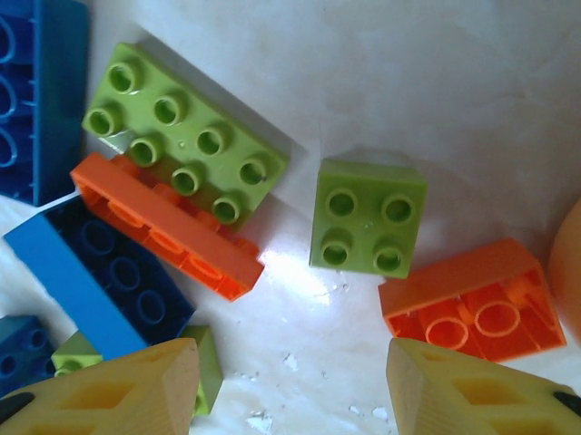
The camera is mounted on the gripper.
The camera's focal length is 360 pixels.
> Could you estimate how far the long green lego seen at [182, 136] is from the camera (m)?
Approx. 0.114 m.
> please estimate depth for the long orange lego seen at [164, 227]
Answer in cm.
Approx. 10.6 cm.
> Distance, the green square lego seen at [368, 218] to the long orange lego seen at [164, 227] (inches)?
Approx. 2.4 in.
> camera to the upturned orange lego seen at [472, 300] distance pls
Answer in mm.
Approx. 111 mm.
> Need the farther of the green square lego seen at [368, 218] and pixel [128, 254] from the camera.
Pixel [128, 254].
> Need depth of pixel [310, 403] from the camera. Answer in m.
Approx. 0.164 m.
